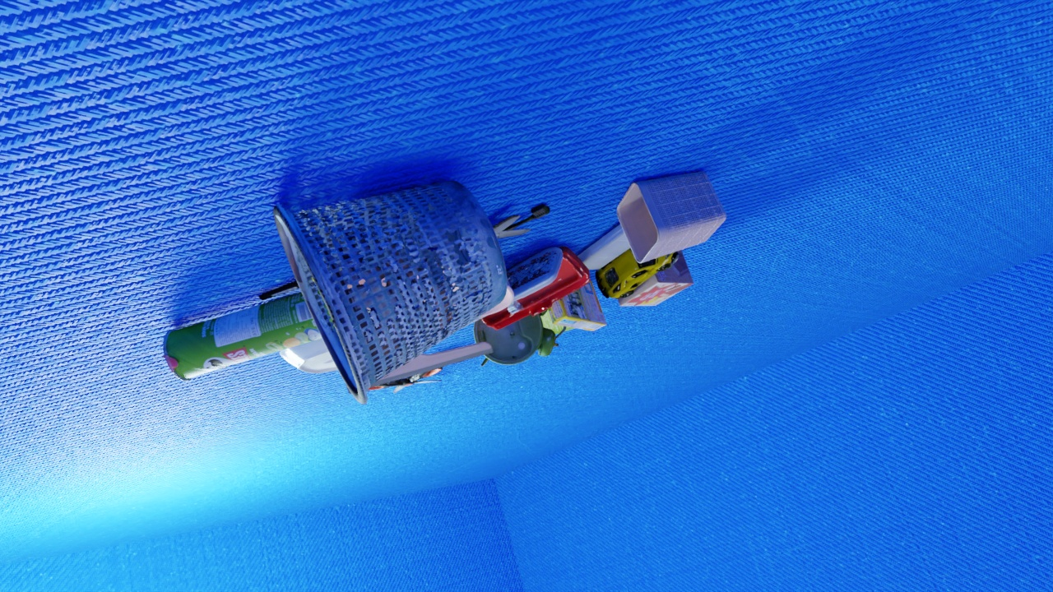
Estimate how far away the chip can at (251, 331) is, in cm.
100.0
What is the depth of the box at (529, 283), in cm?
115.2
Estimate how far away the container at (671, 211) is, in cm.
102.6
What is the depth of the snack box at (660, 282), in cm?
126.0
